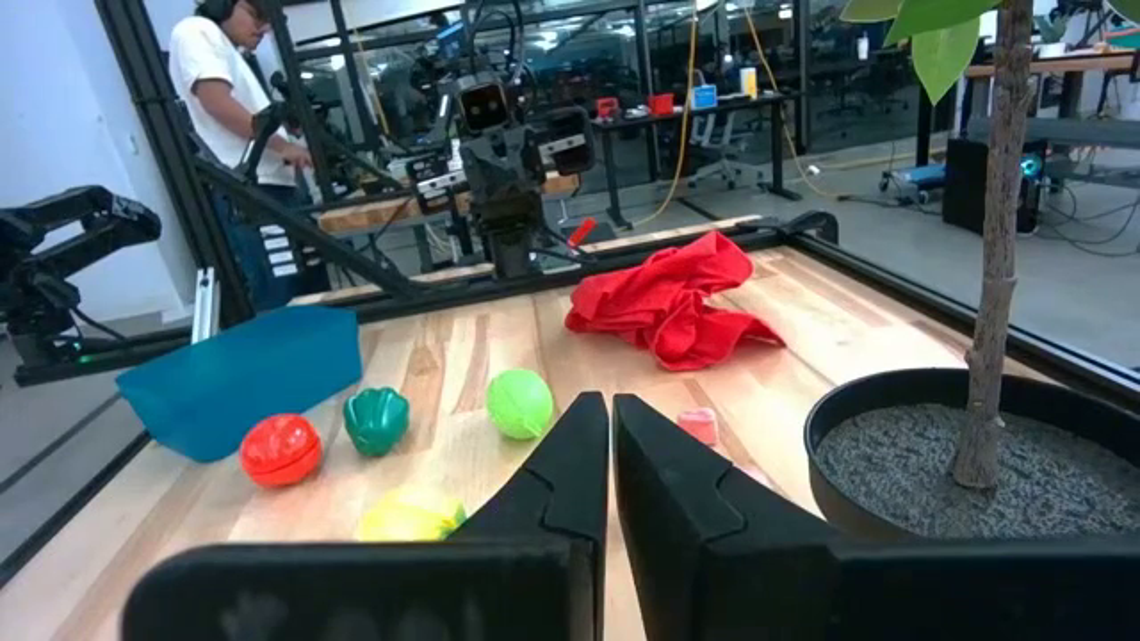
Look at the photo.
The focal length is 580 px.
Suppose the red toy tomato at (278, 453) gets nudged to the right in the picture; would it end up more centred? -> Yes.
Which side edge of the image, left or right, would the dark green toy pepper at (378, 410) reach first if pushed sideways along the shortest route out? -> Left.
